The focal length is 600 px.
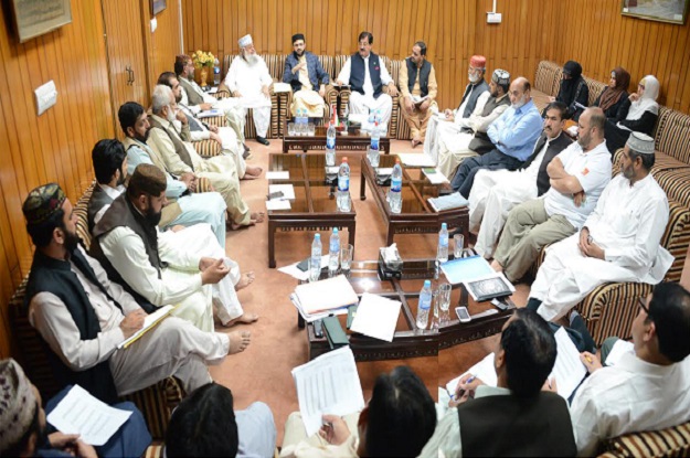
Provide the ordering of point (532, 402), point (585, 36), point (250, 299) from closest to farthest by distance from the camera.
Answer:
point (532, 402)
point (250, 299)
point (585, 36)

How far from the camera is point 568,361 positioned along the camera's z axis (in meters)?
2.87

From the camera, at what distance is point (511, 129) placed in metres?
5.74

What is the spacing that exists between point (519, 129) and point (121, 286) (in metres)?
3.91

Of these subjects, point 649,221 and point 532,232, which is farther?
point 532,232

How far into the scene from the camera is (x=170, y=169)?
4992 mm

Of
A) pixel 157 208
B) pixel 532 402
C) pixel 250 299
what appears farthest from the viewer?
pixel 250 299

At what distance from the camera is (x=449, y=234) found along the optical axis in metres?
5.32

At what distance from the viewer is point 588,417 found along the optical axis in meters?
2.27

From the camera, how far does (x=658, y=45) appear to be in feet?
22.4

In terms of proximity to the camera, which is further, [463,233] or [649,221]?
[463,233]

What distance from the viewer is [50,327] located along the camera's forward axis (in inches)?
99.3

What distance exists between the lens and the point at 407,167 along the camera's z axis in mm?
5746

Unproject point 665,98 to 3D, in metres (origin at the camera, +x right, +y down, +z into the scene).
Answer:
(3.56, -1.45, 6.70)

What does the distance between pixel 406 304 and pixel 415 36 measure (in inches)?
249

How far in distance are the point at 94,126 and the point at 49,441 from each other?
9.08 ft

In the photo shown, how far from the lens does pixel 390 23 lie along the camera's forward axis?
347 inches

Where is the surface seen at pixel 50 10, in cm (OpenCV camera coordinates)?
(-167, -124, 343)

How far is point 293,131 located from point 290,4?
9.51 ft

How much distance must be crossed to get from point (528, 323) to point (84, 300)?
1.88 meters

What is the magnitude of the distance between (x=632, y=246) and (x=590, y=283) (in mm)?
390

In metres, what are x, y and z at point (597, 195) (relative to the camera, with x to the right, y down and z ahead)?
(1.93, -0.25, 4.61)
